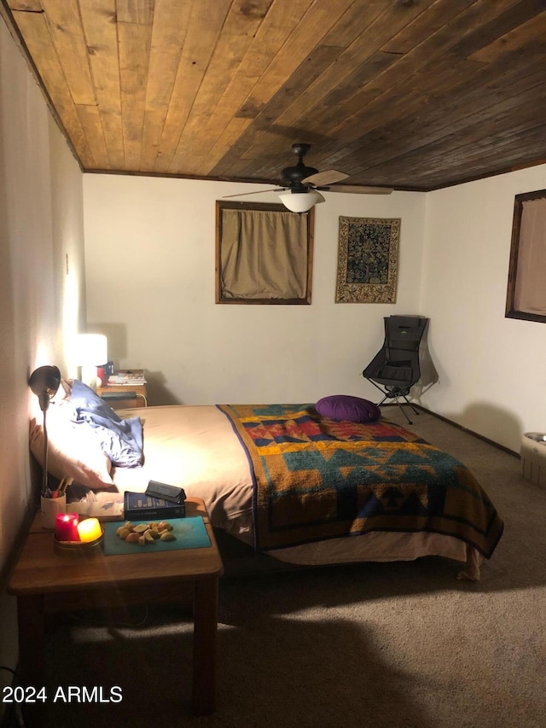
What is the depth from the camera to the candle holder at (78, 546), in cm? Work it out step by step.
Edges: (53, 545), (103, 544)
Real size across the line of sight ~ 16.9 cm
Size in pixels = sqrt((103 - 53)**2 + (545 - 544)**2) = 50 px
Focal length ~ 560 px
Distance from the camera = focal length * real size / size in pixels = 560 * 16.9 / 50 = 189.3 cm
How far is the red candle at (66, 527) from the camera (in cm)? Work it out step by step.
Edges: (66, 513), (66, 542)
Real size across the line of sight ~ 10.1 cm
Size in pixels = 542 - 513 = 29 px
Distance from the camera = focal length * real size / size in pixels = 560 * 10.1 / 29 = 195.0 cm
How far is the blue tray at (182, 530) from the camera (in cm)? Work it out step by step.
Edges: (103, 539), (207, 531)
Real size across the line of sight ~ 37.9 cm
Size in pixels = sqrt((207 - 103)**2 + (539 - 531)**2) = 104 px
Distance from the camera = focal length * real size / size in pixels = 560 * 37.9 / 104 = 204.1 cm
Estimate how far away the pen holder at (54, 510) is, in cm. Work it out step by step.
Edges: (52, 497), (52, 529)
Real size across the line of sight ~ 11.9 cm
Size in pixels = 529 - 497 = 32 px
Distance from the camera = focal length * real size / size in pixels = 560 * 11.9 / 32 = 208.2 cm
